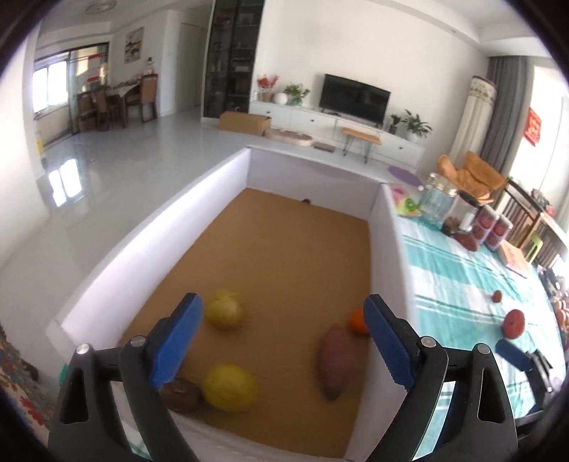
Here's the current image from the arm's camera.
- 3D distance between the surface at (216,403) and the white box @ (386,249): 11.2 inches
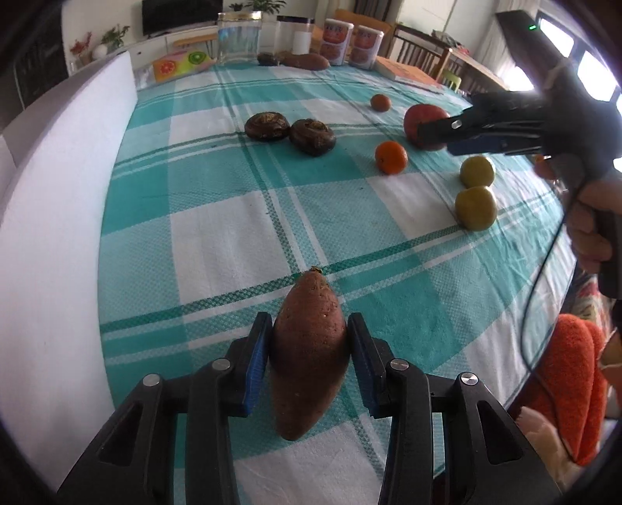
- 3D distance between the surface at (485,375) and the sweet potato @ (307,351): 6.4 inches
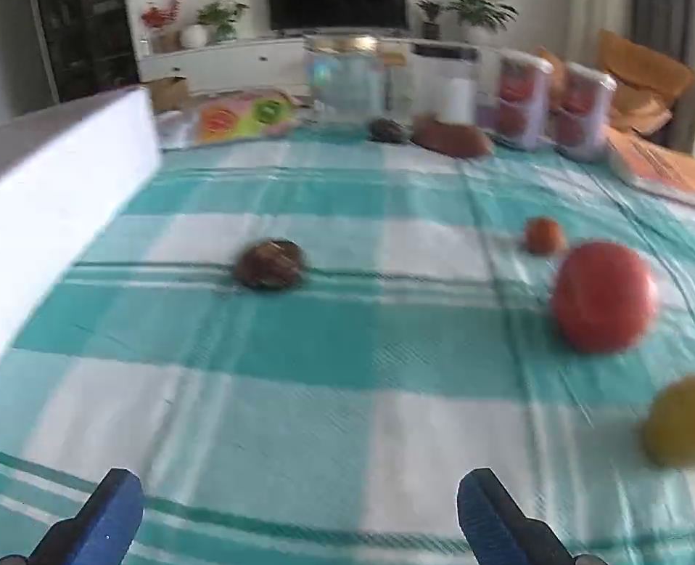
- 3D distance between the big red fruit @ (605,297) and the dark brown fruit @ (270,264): 7.8 inches
